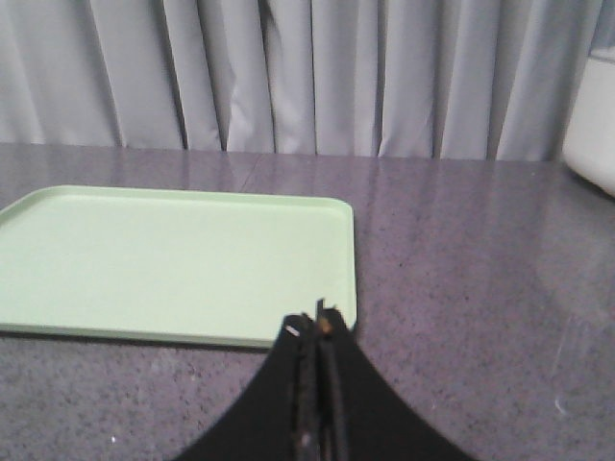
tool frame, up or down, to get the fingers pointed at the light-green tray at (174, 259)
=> down
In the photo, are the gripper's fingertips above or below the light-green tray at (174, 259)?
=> below
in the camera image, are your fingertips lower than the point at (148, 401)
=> no
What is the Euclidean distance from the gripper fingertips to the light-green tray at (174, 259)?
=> 34.7 cm
